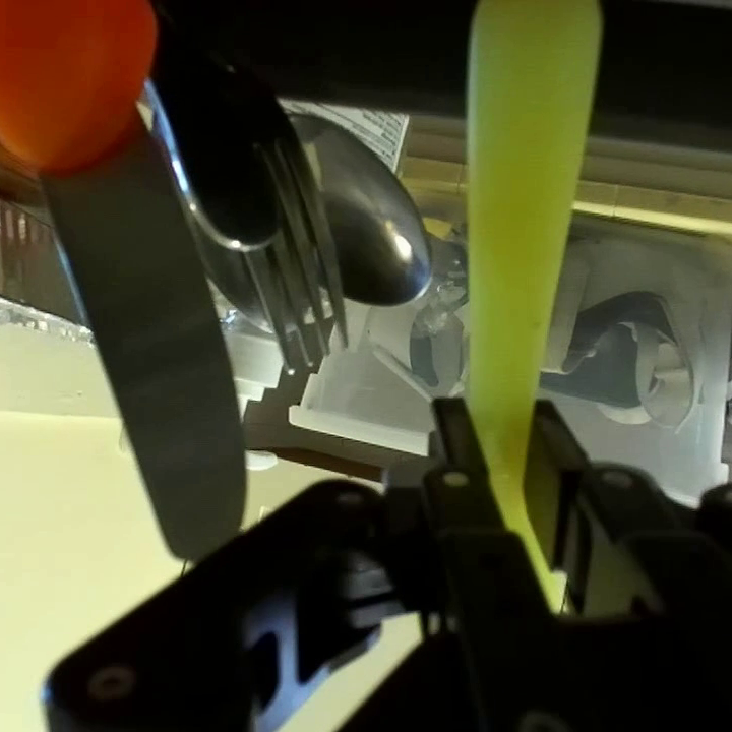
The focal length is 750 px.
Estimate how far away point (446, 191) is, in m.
0.777
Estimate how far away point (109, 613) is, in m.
0.864
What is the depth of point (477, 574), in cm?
9.5
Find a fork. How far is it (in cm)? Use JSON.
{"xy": [297, 255], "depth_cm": 18.1}
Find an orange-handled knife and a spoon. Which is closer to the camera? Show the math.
Orange-handled knife: at (144, 336), depth ≈ 12.6 cm
Spoon: at (373, 218), depth ≈ 19.5 cm
Comparison: 12.6 < 19.5
Closer to the camera: orange-handled knife
